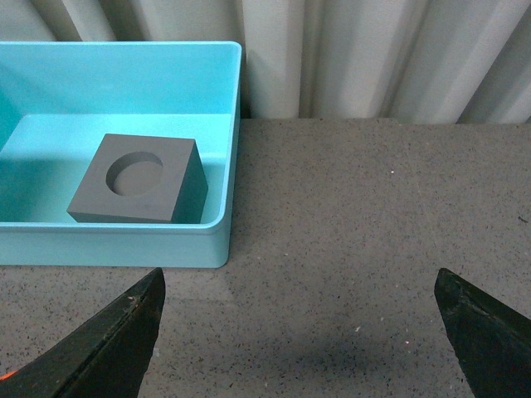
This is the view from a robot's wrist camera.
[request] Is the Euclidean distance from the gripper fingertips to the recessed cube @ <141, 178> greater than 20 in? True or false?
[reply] false
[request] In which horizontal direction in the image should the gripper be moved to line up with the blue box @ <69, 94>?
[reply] left
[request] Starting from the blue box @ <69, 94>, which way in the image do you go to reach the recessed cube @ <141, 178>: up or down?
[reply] down
